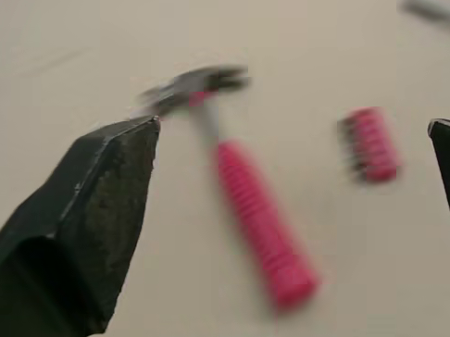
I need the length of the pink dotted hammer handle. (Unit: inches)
About 3.5 inches, I think.

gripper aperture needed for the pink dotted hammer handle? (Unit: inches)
0.8 inches or so.

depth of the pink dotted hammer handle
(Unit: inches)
About 6.1 inches.

